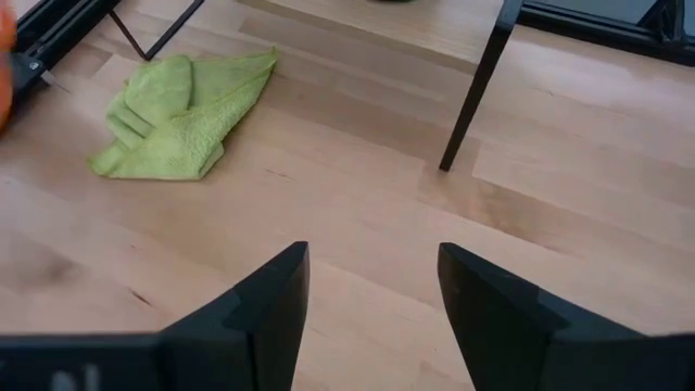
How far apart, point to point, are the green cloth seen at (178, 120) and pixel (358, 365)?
About 301 millimeters.
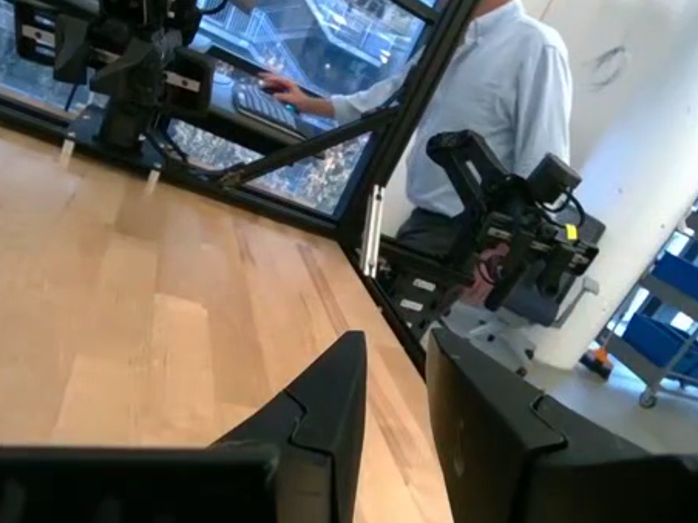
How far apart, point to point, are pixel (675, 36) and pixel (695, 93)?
About 369 millimeters.
